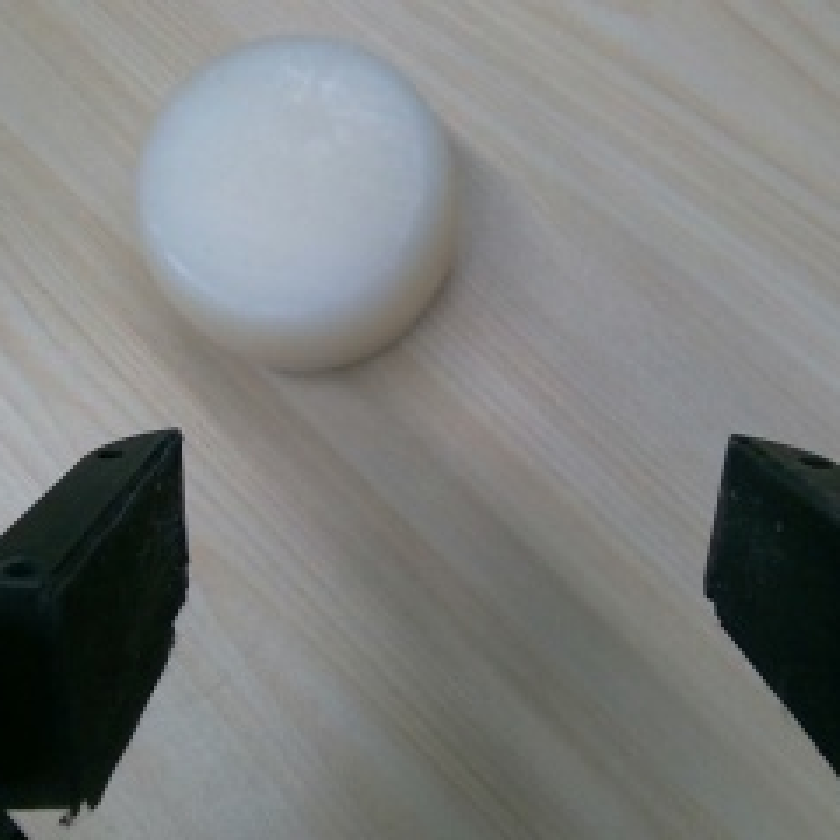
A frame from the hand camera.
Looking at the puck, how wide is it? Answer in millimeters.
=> ~65 mm
